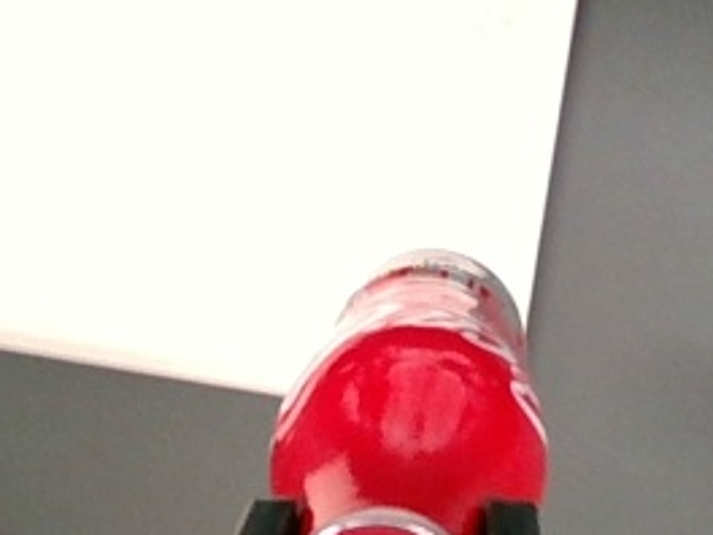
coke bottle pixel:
411,420
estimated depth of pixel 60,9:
566mm
